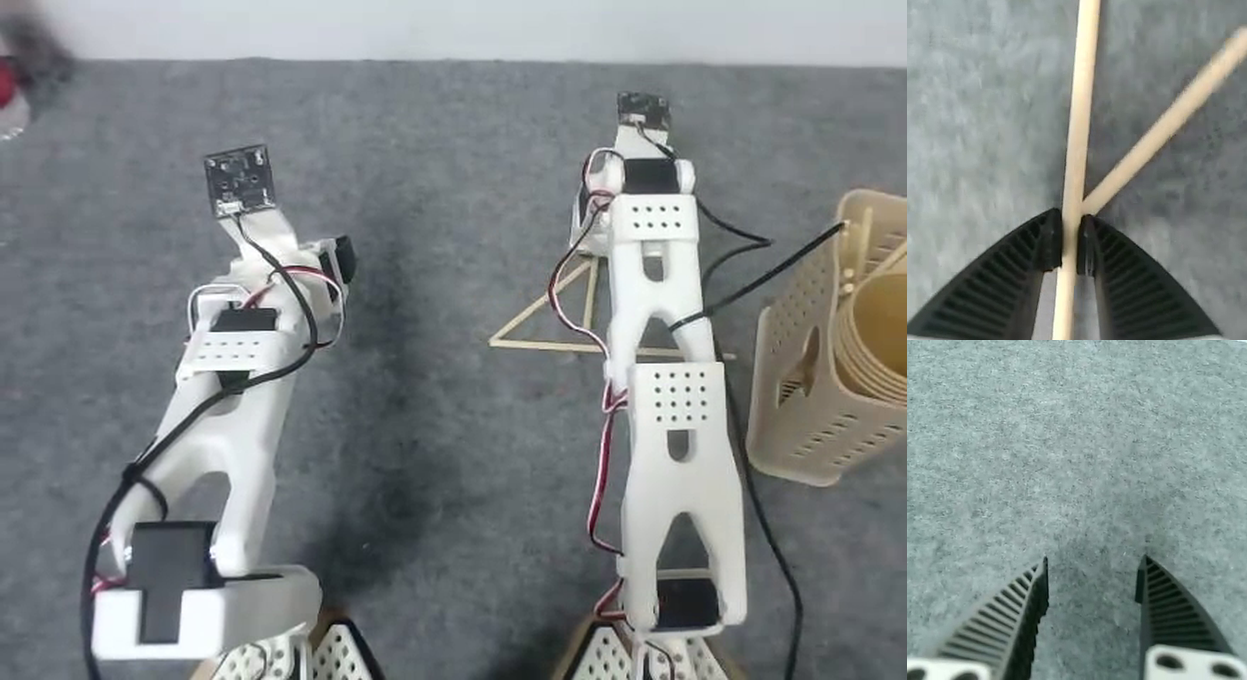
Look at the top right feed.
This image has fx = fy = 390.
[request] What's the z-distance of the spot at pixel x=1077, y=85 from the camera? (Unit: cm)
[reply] 12.8 centimeters
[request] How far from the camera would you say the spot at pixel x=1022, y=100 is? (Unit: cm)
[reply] 13.2 centimeters
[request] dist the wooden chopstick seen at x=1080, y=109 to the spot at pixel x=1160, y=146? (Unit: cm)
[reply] 2.9 centimeters
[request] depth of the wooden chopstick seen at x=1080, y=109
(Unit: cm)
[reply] 12.9 centimeters
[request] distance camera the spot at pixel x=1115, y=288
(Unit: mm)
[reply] 100 millimeters
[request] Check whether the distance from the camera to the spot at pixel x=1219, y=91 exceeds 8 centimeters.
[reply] yep
